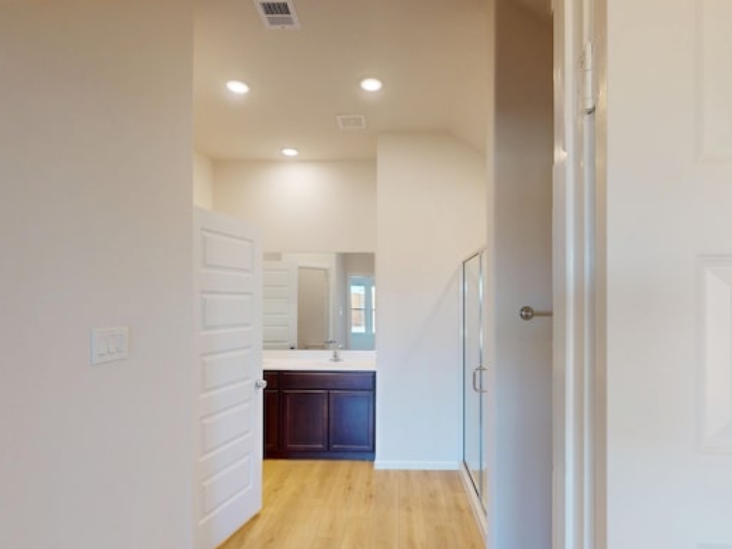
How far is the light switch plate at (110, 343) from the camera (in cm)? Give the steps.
Edges: (90, 344), (129, 344)
Physical span ≈ 12.9 cm
Apparent span = 129 − 90 = 39 px
Focal length ≈ 440 px
Depth = focal length × physical span ÷ apparent span = 440 × 12.9 ÷ 39 = 145.5 cm
